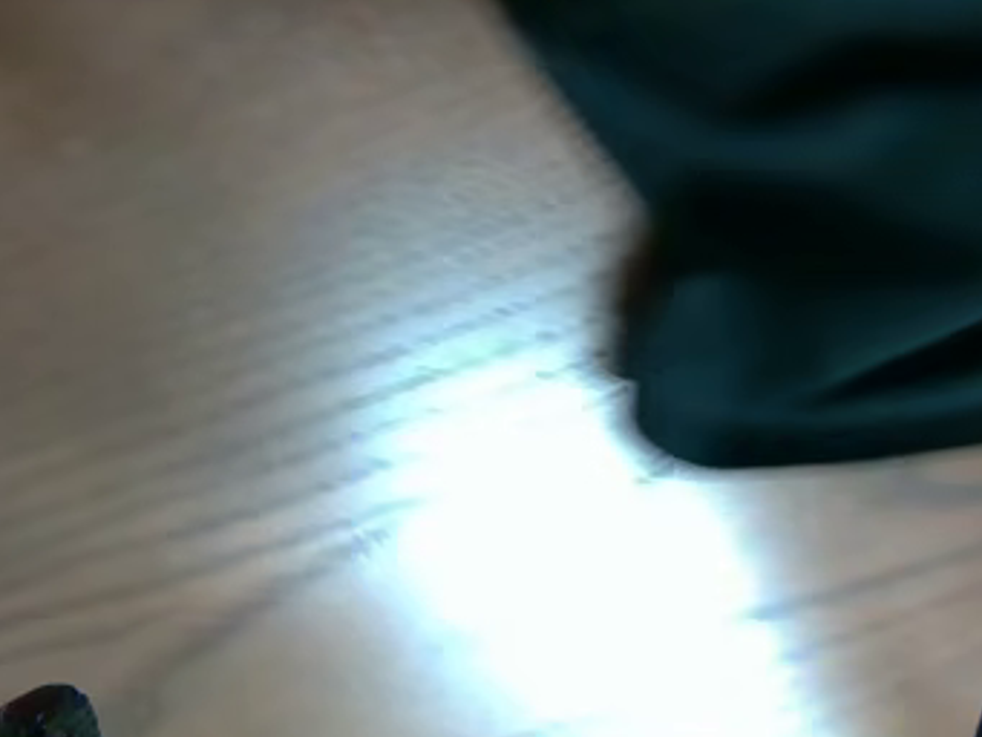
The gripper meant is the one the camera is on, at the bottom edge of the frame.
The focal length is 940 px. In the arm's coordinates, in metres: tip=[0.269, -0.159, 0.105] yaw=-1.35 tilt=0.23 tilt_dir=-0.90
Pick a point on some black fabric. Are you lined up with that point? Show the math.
Black fabric: at (969, 102)
Going straight down, the gripper lands at: (425, 373)
Error right in the image ~ 0.118 m
Error up in the image ~ 0.056 m
Image right, in the arm's axes = (cos(yaw), sin(yaw)) = (cos(-1.35), sin(-1.35)) = (0.219, -0.976)
Image up, in the arm's axes = (-sin(yaw), cos(yaw)) = (0.976, 0.219)
Move = error right * image right + error up * image up = 0.118 * (0.219, -0.976) + 0.056 * (0.976, 0.219) = (0.080, -0.103) m
Goal = tip + move = (0.269, -0.159) + (0.080, -0.103) = (0.349, -0.262) m
Length of the move = sqrt(0.080**2 + (-0.103)**2) = 0.130 m
Lined up (within 0.02 m)? 0.130 >= 0.02, so no
